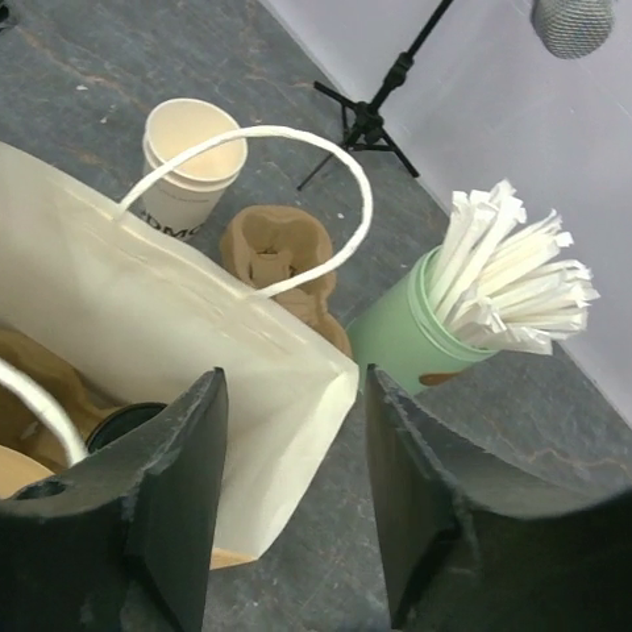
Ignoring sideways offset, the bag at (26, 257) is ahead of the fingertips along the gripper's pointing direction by sixteen centimetres.
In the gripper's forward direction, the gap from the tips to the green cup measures twenty-three centimetres.
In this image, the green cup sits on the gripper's right.
